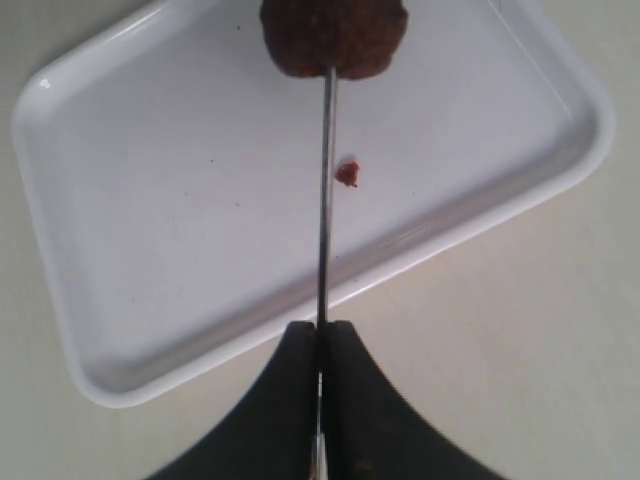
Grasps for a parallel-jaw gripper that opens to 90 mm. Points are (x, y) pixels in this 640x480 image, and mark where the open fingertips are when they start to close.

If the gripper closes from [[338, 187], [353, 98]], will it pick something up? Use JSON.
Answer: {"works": false, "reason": "slips"}

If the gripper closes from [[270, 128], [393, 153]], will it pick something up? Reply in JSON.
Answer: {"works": false, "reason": "slips"}

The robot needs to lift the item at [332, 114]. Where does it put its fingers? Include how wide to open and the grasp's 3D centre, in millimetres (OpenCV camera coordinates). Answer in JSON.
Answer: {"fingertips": [[317, 205], [343, 79]], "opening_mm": 63, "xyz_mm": [6, -37, 228]}

